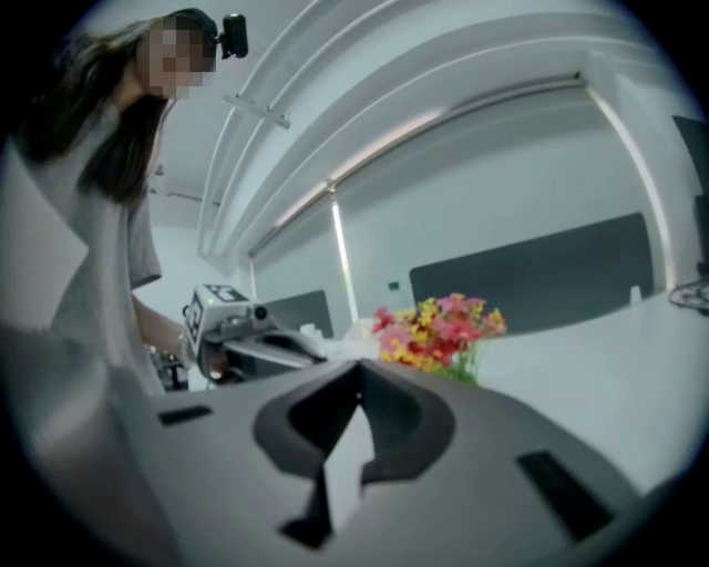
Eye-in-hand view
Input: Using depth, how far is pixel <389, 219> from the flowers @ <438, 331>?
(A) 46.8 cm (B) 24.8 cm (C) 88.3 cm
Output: C
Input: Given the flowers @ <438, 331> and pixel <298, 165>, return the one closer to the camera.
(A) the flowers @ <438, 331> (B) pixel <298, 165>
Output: A
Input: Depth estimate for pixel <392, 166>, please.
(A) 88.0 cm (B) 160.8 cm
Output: A
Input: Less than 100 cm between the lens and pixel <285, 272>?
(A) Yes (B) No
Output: B
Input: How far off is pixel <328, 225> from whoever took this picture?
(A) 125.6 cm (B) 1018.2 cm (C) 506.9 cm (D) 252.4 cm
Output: A
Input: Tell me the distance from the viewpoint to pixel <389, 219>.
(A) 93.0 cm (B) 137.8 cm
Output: A
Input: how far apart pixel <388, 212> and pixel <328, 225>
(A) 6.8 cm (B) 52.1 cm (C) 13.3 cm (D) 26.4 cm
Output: B
